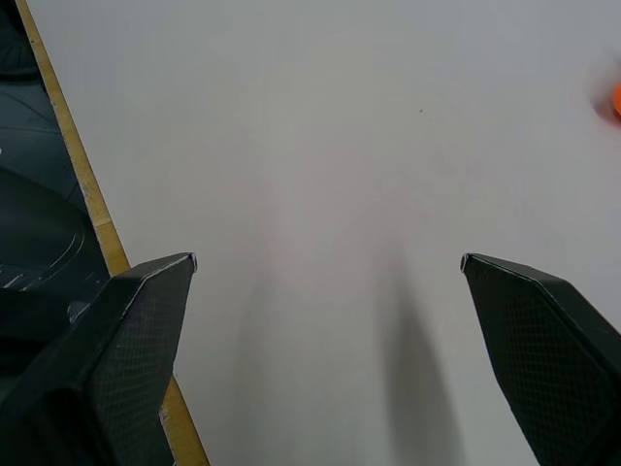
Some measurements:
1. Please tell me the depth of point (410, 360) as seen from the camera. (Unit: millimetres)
approximately 124 millimeters
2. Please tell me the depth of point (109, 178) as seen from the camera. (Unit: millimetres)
approximately 172 millimeters
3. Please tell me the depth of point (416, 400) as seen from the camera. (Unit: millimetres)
approximately 117 millimeters
